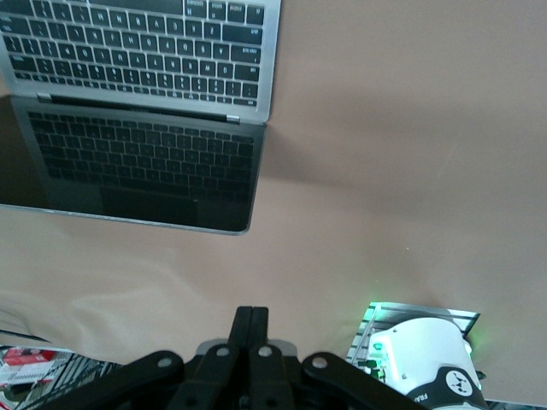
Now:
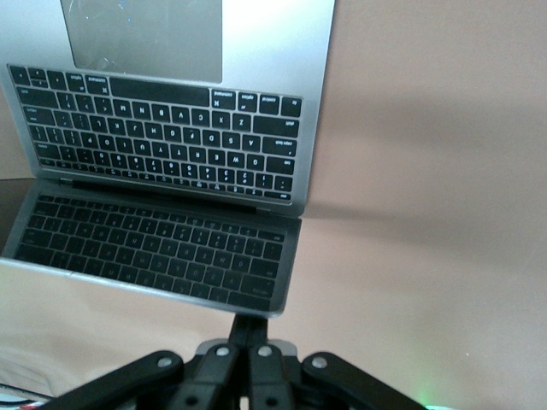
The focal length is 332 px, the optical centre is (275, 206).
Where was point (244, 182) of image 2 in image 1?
[216, 90]
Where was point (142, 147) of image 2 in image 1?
[120, 57]
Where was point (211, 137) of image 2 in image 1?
[185, 46]
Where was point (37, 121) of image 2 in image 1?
[11, 31]
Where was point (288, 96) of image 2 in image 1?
[252, 4]
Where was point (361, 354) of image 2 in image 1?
[322, 257]
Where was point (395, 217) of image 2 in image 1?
[345, 121]
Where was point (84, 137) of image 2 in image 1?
[61, 47]
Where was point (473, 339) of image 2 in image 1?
[412, 234]
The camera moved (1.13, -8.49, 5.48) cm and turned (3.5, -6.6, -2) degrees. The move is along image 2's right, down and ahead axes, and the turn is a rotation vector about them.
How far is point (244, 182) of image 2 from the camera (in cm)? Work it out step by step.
In image 1: (216, 90)
Lens distortion: small
Without the rotation = (216, 90) rotated by (-3.5, 6.6, 2) degrees = (259, 112)
Shift in y = 112 - 182 = -70 px
Pixels from centre = 112 - 206 = -94 px
Depth = (focal length * move down - pixels from centre * move ahead) / shift = (332 * (-8.49) - (-94) * 5.48) / (-70) = (-2818.68 - (-515.12)) / (-70) = -2303.56 / (-70) = 32.9 cm
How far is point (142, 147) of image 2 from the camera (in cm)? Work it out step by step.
In image 1: (120, 57)
Lens distortion: small
Without the rotation = (120, 57) rotated by (-3.5, 6.6, 2) degrees = (172, 82)
Shift in y = 82 - 147 = -65 px
Pixels from centre = 82 - 206 = -124 px
Depth = (focal length * move down - pixels from centre * move ahead) / shift = (332 * (-8.49) - (-124) * 5.48) / (-65) = (-2818.68 - (-679.52)) / (-65) = -2139.16 / (-65) = 32.9 cm
